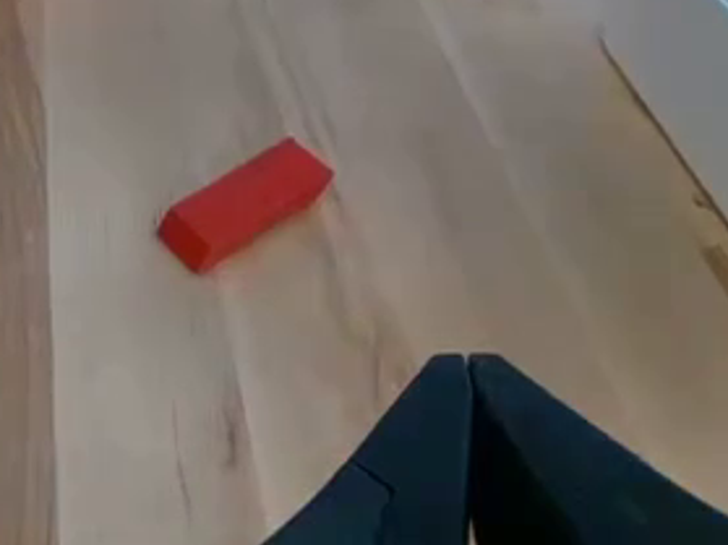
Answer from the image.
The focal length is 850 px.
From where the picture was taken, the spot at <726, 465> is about 19.9 cm away.
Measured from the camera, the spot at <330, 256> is 23.5 cm away.
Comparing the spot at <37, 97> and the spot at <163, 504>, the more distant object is the spot at <37, 97>.
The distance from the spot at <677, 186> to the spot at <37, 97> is 20.4 cm.
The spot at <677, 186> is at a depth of 25.6 cm.
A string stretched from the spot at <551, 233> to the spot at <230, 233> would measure 9.1 cm.
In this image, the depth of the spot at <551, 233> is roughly 24.3 cm.
